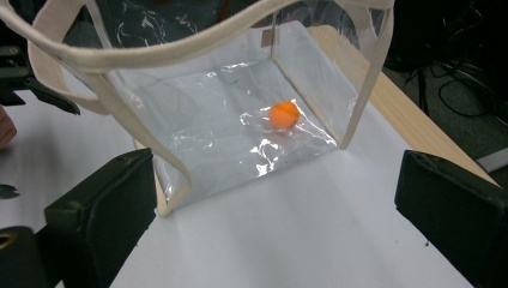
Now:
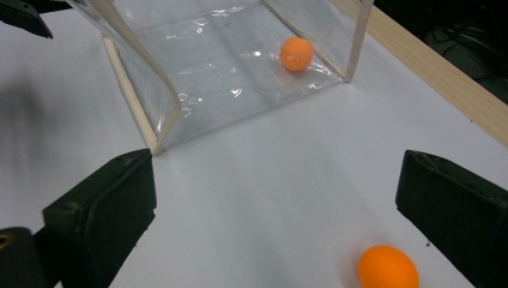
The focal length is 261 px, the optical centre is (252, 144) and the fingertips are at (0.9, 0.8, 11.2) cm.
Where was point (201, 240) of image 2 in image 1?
out of view
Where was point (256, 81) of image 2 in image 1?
[259, 143]
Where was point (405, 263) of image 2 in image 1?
out of view
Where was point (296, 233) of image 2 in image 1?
out of view
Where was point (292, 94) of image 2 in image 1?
[292, 158]
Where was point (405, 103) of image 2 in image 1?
[395, 174]
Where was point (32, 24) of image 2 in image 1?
[64, 103]
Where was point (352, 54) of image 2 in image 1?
[352, 121]
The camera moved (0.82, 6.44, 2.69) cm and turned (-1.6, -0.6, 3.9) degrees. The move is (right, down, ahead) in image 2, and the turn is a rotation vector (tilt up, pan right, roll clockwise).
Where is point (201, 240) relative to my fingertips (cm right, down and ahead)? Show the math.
Same point in image 1: out of view, so can't triangulate
Estimated depth ≈ 21.3 cm
Right of the camera = (x - centre x) * depth / focal length = (201 - 252) * 21.3 / 261 = -4.2 cm
Down from the camera = (y - centre y) * depth / focal length = (240 - 144) * 21.3 / 261 = 7.8 cm
From the fingertips = (right, down, depth) - fingertips = (-4.2, 7.8, 21.3) - (0.9, 0.8, 11.2) = (-5.1, 7.0, 10.1) cm
Between the fingers? no
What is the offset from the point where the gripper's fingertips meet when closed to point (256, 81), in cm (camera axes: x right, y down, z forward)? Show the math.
Same point in image 1: (259, 143)
Lens distortion: small
With the camera's turn undone = (259, 143) rotated by (1.6, 0.6, -3.9) degrees = (261, 135)
Shift in y = 135 - 81 = 54 px
Pixels from centre = 135 - 144 = -9 px
Depth = (focal length * move down - pixels from centre * move ahead) / shift = (261 * 6.44 - (-9) * 2.69) / 54 = (1680.84 - (-24.21)) / 54 = 1705.05 / 54 = 31.6 cm
Right of the camera = (x - centre x) * depth / focal length = (256 - 252) * 31.6 / 261 = 0.5 cm
Down from the camera = (y - centre y) * depth / focal length = (81 - 144) * 31.6 / 261 = -7.6 cm
From the fingertips = (right, down, depth) - fingertips = (0.5, -7.6, 31.6) - (0.9, 0.8, 11.2) = (-0.4, -8.4, 20.4) cm
Between the fingers? no
